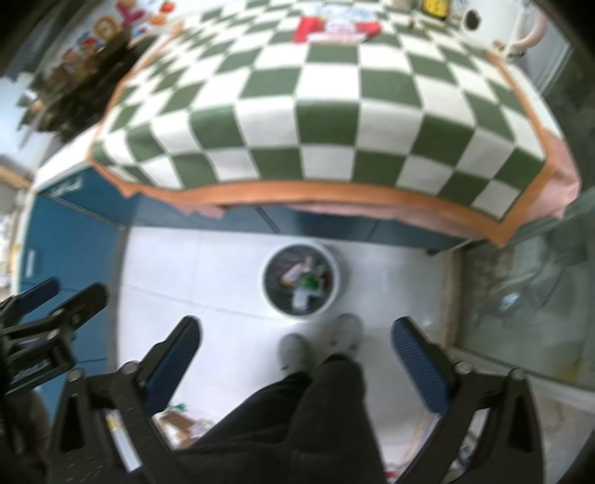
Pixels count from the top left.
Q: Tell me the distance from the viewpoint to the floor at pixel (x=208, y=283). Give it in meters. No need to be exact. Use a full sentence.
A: The z-distance from the camera to the floor at pixel (x=208, y=283) is 1.01 meters.
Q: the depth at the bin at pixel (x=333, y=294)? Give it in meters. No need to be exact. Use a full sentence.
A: In this image, the depth of the bin at pixel (x=333, y=294) is roughly 0.70 meters.
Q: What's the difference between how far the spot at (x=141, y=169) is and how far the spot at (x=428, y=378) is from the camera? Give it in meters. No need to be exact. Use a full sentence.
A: Relative to the spot at (x=428, y=378), the spot at (x=141, y=169) is further back by 0.25 meters.
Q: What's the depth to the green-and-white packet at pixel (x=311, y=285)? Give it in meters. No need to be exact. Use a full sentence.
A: Seen from the camera, the green-and-white packet at pixel (x=311, y=285) lies at a depth of 0.83 meters.
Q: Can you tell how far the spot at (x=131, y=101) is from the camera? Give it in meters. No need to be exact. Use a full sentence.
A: The spot at (x=131, y=101) appears at a camera distance of 0.28 meters.
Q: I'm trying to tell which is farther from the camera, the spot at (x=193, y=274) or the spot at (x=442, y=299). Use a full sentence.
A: For the spot at (x=193, y=274) versus the spot at (x=442, y=299), the deeper object is the spot at (x=193, y=274).
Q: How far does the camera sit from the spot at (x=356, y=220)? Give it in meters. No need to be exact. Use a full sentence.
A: The distance between the lens and the spot at (x=356, y=220) is 0.68 meters.
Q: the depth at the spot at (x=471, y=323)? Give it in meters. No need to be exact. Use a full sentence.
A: The depth of the spot at (x=471, y=323) is 0.69 meters.
